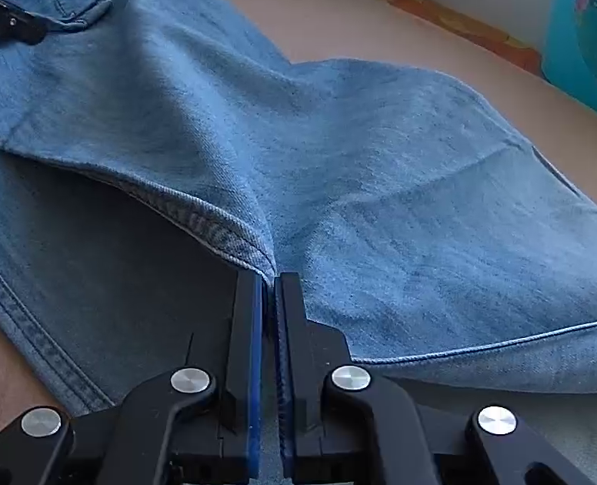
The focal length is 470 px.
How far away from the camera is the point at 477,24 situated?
1.453 feet

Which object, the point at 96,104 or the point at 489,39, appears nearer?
the point at 96,104

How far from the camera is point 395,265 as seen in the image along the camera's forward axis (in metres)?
0.18

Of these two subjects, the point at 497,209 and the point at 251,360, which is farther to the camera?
the point at 497,209

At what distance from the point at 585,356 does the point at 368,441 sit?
14.4 cm

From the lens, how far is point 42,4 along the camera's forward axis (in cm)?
25.7

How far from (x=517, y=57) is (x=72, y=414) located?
0.46 m

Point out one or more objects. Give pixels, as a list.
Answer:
- pants (371, 178)

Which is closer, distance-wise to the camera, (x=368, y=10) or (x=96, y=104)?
(x=96, y=104)

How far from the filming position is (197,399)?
0.07 metres

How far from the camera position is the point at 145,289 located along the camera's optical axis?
0.626 ft

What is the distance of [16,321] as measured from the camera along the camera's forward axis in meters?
0.17

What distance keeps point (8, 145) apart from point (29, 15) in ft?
0.32

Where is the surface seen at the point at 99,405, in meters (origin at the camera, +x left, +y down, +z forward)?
(0.071, 0.063, 0.159)

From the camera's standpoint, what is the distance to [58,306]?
180 millimetres

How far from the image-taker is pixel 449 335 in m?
0.17

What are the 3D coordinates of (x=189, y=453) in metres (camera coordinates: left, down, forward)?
(0.016, 0.033, 0.068)
